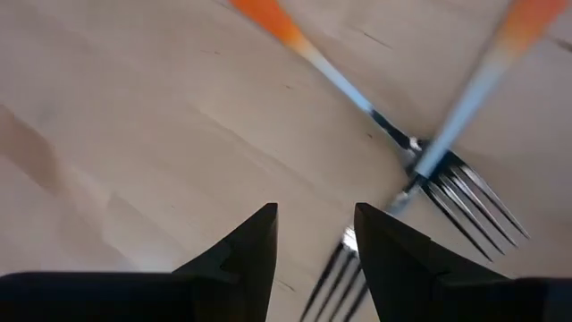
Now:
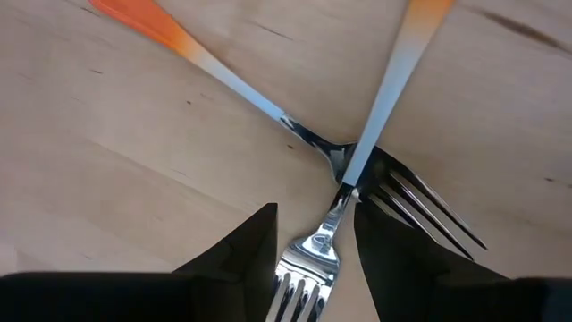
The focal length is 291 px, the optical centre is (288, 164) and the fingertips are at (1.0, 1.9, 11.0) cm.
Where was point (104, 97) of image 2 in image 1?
[217, 74]
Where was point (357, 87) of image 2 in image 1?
[438, 92]
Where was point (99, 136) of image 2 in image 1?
[205, 106]
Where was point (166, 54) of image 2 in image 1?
[277, 45]
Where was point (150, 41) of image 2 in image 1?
[266, 33]
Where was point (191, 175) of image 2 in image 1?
[276, 149]
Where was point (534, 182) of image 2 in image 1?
out of view
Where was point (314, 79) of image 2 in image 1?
[402, 81]
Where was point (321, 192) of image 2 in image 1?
[389, 180]
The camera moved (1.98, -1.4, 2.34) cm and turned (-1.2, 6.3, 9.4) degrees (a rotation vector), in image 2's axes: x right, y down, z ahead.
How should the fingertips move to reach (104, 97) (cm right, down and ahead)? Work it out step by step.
Same point in image 1: (217, 74)
Lens distortion: small
Without the rotation = (217, 74) rotated by (1.2, -6.3, -9.4) degrees = (166, 80)
Disparity in x = 166 - 104 = 62 px
Pixels from centre = 166 - 288 = -122 px
Depth = (focal length * move right - pixels from centre * move ahead) / disparity = (291 * 1.98 - (-122) * 2.34) / 62 = (576.18 - (-285.48)) / 62 = 861.66 / 62 = 13.9 cm
Right of the camera = (x - centre x) * depth / focal length = (104 - 288) * 13.9 / 291 = -8.8 cm
Down from the camera = (y - centre y) * depth / focal length = (97 - 164) * 13.9 / 291 = -3.2 cm
From the fingertips = (right, down, depth) - fingertips = (-8.8, -3.2, 13.9) - (1.0, 1.9, 11.0) = (-9.8, -5.1, 2.9) cm
Would closing now pinch that exact spot? no
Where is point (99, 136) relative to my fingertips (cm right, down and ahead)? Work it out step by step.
Same point in image 1: (205, 106)
Lens distortion: small
Without the rotation = (205, 106) rotated by (1.2, -6.3, -9.4) degrees = (159, 115)
Disparity in x = 159 - 99 = 60 px
Pixels from centre = 159 - 288 = -129 px
Depth = (focal length * move right - pixels from centre * move ahead) / disparity = (291 * 1.98 - (-129) * 2.34) / 60 = (576.18 - (-301.86)) / 60 = 878.04 / 60 = 14.6 cm
Right of the camera = (x - centre x) * depth / focal length = (99 - 288) * 14.6 / 291 = -9.5 cm
Down from the camera = (y - centre y) * depth / focal length = (136 - 164) * 14.6 / 291 = -1.4 cm
From the fingertips = (right, down, depth) - fingertips = (-9.5, -1.4, 14.6) - (1.0, 1.9, 11.0) = (-10.5, -3.3, 3.6) cm
Would closing now pinch that exact spot? no
